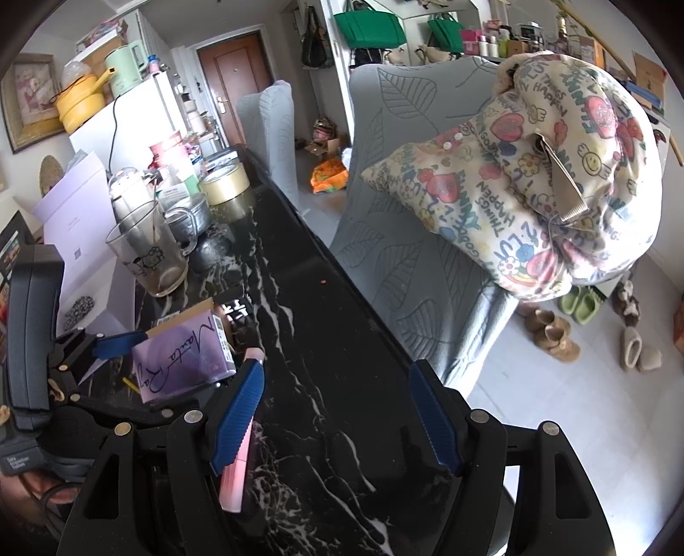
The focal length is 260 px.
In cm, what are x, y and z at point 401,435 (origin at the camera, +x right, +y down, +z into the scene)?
(4.0, 10.2, 14.7)

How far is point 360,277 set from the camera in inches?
19.36

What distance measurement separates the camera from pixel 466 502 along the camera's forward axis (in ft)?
0.13

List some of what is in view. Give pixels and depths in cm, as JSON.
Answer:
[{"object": "grey chair", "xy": [407, 257], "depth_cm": 38.8}, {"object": "pink stick", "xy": [235, 475], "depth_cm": 12.8}, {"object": "purple box", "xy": [183, 360], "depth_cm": 16.1}]

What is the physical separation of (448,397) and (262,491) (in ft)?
0.47

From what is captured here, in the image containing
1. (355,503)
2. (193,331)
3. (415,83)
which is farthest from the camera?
(415,83)

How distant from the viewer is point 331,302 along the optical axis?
240 millimetres

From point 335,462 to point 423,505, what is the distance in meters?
0.07

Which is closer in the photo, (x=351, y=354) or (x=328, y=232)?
(x=351, y=354)

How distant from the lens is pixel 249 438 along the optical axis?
15.7cm

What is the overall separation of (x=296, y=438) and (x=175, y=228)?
1.151 ft

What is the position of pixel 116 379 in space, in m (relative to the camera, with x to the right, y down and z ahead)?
(-0.266, 0.115, 0.209)

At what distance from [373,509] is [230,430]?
0.12 meters

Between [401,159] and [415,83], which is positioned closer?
[401,159]

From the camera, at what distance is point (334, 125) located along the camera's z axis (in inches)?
85.06

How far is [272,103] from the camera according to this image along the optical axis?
48.0 cm

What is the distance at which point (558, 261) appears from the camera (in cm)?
17.6

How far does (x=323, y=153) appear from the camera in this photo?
2.15 m
